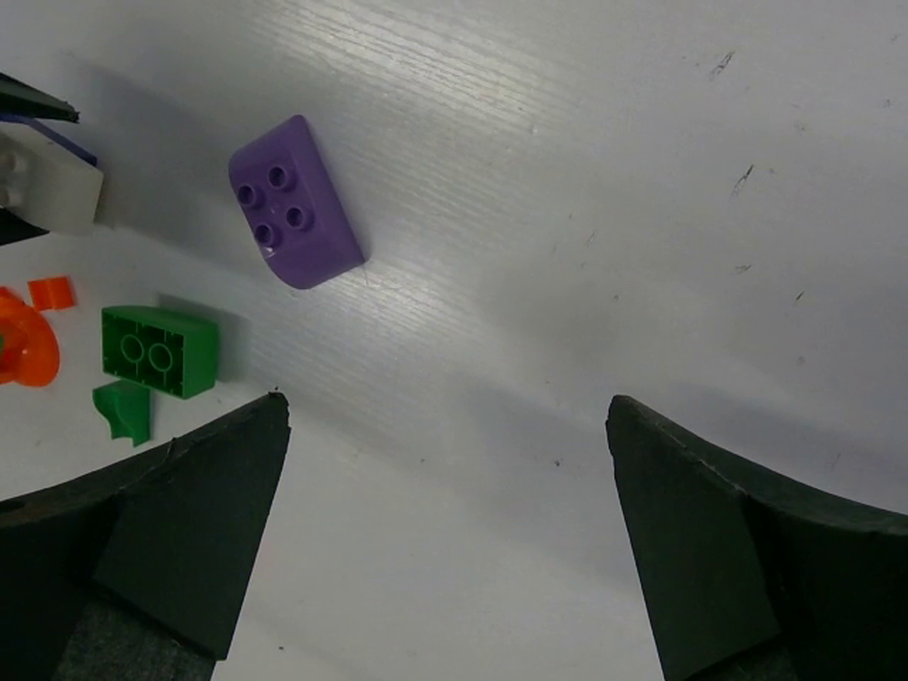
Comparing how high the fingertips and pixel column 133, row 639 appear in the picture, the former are higher.
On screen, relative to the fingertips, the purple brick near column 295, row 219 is higher.
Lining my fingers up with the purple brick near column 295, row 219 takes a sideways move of 6.0 cm to the left.
